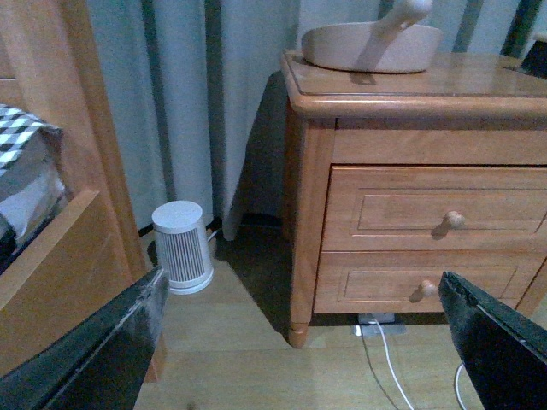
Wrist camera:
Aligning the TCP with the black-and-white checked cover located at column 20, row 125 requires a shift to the left.
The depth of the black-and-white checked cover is 324 millimetres.
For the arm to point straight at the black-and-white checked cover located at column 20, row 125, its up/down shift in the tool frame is 23 millimetres down.
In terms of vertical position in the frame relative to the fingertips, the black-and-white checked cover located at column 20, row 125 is further up.
